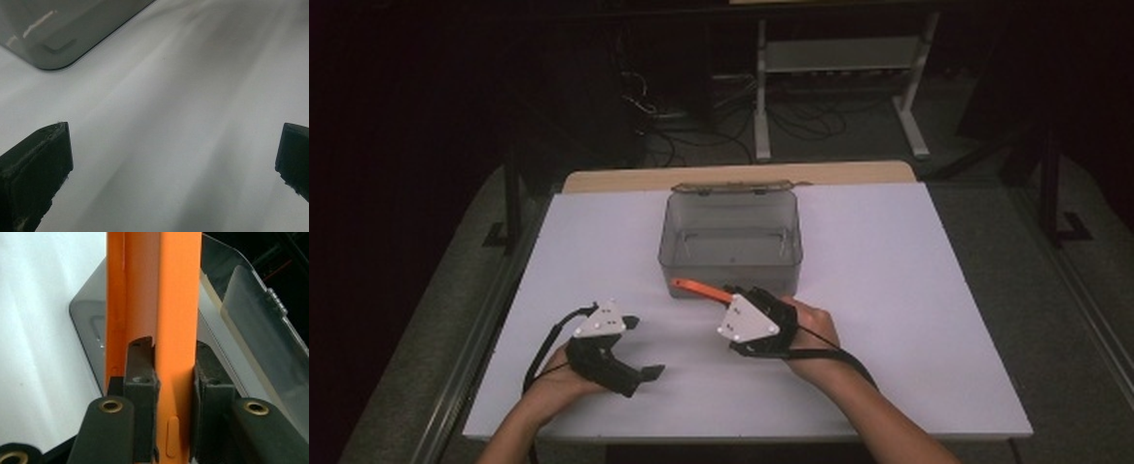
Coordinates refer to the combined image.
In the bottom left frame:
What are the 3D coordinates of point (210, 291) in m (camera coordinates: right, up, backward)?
(0.063, 0.065, -0.333)

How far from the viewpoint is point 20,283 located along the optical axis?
8.26 inches

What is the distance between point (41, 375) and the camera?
7.21 inches

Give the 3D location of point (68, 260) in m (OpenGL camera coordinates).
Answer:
(-0.081, 0.082, -0.263)

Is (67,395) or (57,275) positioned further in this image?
(57,275)

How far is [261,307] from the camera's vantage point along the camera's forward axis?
0.989 ft

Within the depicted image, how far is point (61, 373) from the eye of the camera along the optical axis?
0.639 feet

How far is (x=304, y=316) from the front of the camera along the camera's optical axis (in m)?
1.29

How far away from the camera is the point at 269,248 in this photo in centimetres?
126.2

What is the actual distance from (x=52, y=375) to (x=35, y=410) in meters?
0.03

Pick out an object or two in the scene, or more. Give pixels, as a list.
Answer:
- case (158,305)
- box (247,345)

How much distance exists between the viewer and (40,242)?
25.0 cm

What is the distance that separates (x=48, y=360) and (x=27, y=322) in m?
0.03

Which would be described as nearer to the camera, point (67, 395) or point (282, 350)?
point (67, 395)

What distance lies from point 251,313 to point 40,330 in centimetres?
21.9

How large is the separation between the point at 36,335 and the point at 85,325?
0.04 metres

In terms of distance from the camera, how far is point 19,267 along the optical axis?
21.7cm

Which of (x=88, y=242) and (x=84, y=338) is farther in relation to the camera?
(x=88, y=242)
